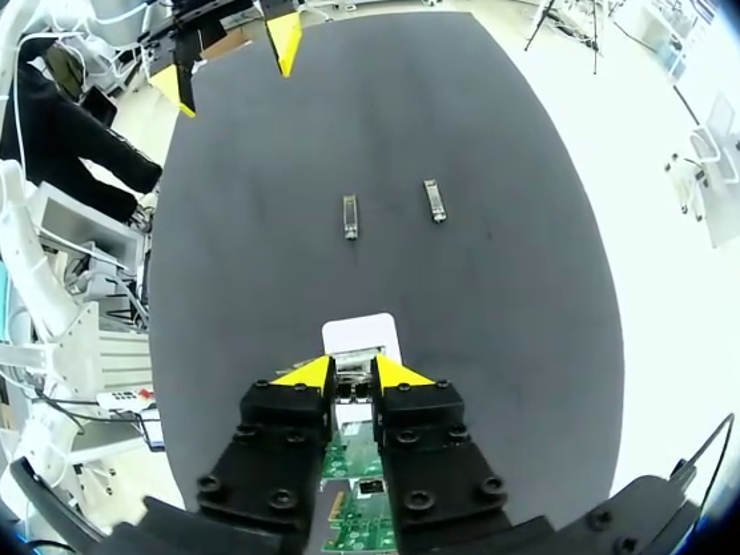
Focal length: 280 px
Question: Does the spot at pixel (358,84) appear closer to the camera than the spot at pixel (366,334) in this picture? Return JSON.
Answer: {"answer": false}

Question: Estimate the distance between the camera and the spot at pixel (510,97). Give it in cm. Return JSON.
Answer: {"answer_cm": 34.6}

Question: Please tell me whether the spot at pixel (132,320) or the spot at pixel (539,241) is farther from the camera. Return JSON.
Answer: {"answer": "spot at pixel (132,320)"}

Question: please estimate depth for the spot at pixel (386,173)
Give it in cm. Return JSON.
Answer: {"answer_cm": 33.9}

Question: What's the range from the camera to the spot at pixel (254,25) in cm? Return JSON.
Answer: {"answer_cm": 158.6}

